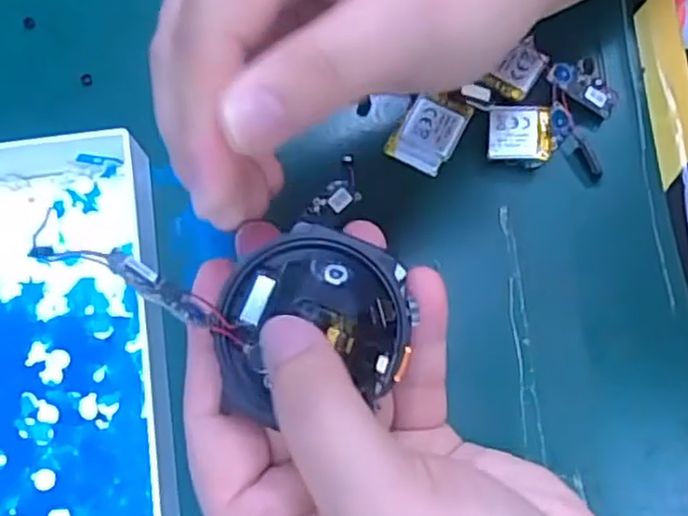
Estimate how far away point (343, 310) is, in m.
0.173
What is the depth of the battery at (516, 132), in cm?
26.6
